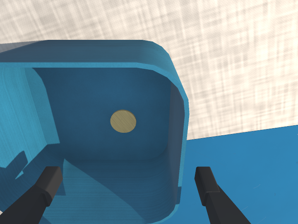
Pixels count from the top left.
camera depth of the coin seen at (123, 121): 166 mm
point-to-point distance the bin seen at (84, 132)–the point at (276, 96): 166 mm
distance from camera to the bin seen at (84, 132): 174 mm
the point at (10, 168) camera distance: 134 mm
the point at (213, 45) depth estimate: 142 mm
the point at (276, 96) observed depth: 161 mm
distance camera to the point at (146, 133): 175 mm
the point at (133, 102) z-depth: 160 mm
